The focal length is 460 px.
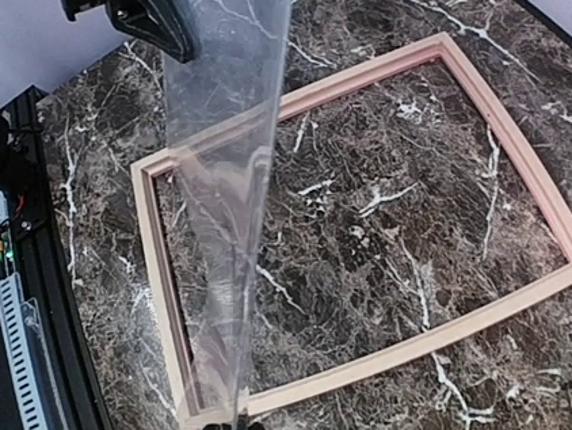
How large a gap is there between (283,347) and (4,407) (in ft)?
1.213

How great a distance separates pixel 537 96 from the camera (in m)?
0.484

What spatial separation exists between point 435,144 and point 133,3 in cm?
35.6

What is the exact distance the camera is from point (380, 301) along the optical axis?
44.0 centimetres

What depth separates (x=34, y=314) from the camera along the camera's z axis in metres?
0.522

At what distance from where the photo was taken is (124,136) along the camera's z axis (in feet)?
2.008

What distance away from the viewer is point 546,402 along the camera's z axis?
36.0 cm

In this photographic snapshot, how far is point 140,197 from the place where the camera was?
53.7 cm

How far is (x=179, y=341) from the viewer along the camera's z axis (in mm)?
461

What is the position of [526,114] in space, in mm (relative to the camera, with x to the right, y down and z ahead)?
(279, -112, 479)

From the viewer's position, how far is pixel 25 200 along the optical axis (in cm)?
60.2

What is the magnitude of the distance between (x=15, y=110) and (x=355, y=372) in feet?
2.306

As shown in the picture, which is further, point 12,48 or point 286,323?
point 12,48

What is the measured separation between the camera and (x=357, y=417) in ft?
1.311

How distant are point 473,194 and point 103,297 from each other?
43.1 cm

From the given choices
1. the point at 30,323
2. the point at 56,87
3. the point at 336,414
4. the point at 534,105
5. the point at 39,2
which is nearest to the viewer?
the point at 336,414

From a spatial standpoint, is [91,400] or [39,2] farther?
[39,2]

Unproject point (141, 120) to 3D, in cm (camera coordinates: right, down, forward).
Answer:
(-20.0, -13.3, 61.6)

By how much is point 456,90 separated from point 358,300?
0.272m

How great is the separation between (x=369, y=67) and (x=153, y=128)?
29.4cm

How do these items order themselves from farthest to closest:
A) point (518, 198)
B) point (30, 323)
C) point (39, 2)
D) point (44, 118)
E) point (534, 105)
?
point (44, 118) → point (39, 2) → point (30, 323) → point (534, 105) → point (518, 198)

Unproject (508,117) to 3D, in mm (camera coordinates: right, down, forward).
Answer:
(246, -104, 463)

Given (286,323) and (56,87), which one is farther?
(56,87)
